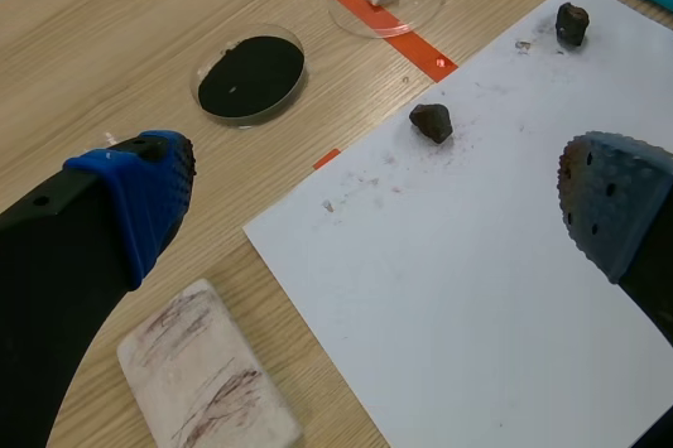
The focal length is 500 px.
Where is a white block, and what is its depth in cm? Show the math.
Location: (210, 385)
Edge pixels: (147, 425), (255, 356)
Apparent span = √((255 - 147)² + (425 - 356)²) = 128 px
True span ≈ 6.3 cm
Depth = focal length · true span / apparent span = 500 · 6.3 / 128 = 24.6 cm
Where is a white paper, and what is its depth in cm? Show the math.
Location: (518, 273)
Edge pixels: (436, 86), (672, 403)
Apparent span = √((672 - 436)² + (403 - 86)²) = 395 px
True span ≈ 21.2 cm
Depth = focal length · true span / apparent span = 500 · 21.2 / 395 = 26.8 cm
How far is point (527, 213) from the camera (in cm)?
28.0
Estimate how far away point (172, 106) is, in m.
0.376
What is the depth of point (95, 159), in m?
0.088
